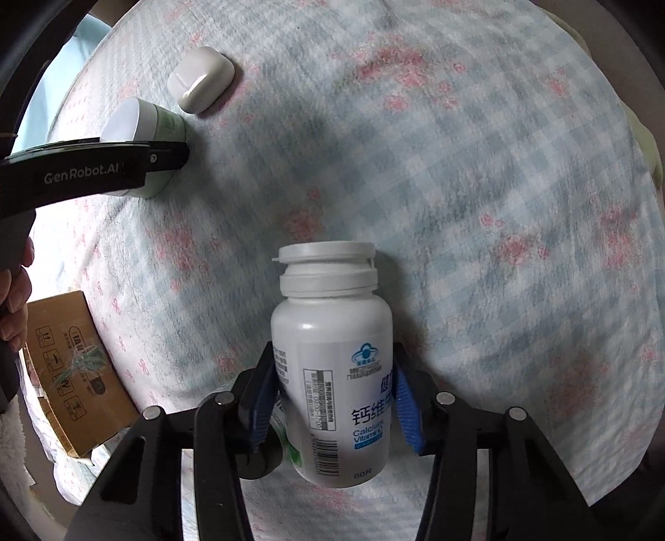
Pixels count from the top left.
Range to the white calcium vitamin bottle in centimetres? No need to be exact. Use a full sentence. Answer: Relative to the camera, the white calcium vitamin bottle sits at a depth of 8 cm.
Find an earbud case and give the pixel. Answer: x=202, y=79
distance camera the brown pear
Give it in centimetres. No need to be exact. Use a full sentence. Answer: I don't see the brown pear anywhere in the frame.
